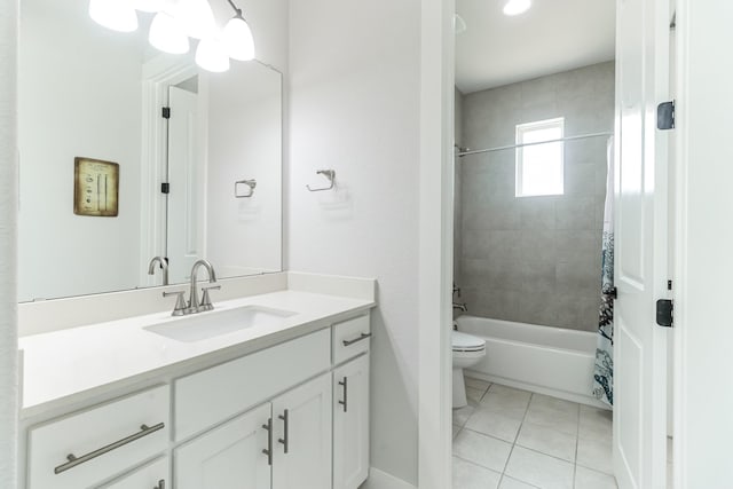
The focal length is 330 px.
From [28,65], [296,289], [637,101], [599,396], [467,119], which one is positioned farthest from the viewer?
[467,119]

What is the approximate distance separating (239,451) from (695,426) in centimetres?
126

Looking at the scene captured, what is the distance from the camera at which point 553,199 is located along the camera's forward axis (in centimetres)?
300

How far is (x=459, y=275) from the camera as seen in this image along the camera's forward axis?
3.45 m

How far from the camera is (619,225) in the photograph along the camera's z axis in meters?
1.50

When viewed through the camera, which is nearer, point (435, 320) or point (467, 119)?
point (435, 320)

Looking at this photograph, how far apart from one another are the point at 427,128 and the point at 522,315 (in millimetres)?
2447

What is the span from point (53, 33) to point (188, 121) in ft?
1.55

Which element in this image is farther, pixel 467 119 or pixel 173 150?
pixel 467 119

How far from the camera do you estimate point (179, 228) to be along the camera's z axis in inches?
55.9

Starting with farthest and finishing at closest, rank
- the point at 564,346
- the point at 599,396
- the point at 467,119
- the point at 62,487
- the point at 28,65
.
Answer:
the point at 467,119
the point at 564,346
the point at 599,396
the point at 28,65
the point at 62,487

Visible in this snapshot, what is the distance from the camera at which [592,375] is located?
2.27 metres

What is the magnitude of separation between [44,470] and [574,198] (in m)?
3.46

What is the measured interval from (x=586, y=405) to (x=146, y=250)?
2.85 meters

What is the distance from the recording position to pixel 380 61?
1500 millimetres

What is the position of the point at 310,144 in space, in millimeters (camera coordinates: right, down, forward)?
(-298, -534, 1749)

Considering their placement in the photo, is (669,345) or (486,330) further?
(486,330)

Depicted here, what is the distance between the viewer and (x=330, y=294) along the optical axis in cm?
165

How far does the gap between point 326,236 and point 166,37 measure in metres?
1.07

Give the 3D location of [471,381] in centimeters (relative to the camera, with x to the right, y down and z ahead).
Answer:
(87, 114, 271)

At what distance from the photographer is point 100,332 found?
1.04 m

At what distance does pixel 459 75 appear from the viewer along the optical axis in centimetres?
301

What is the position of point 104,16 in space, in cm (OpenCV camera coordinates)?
(-93, -81, 116)
